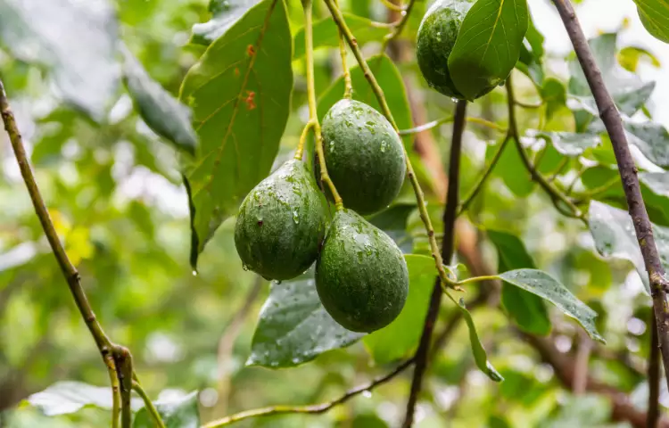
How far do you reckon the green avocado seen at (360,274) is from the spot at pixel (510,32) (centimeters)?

22.5

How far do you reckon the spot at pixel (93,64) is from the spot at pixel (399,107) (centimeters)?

54.9

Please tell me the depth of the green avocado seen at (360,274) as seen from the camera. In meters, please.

0.757

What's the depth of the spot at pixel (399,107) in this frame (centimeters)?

109.8

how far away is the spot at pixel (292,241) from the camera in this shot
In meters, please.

0.763

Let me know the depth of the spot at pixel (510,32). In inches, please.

31.1

